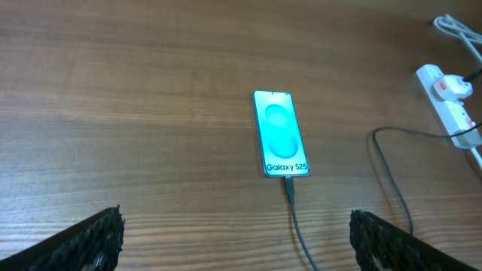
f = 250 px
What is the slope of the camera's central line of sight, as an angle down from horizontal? 58°.
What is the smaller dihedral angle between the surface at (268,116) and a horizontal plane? 3°.
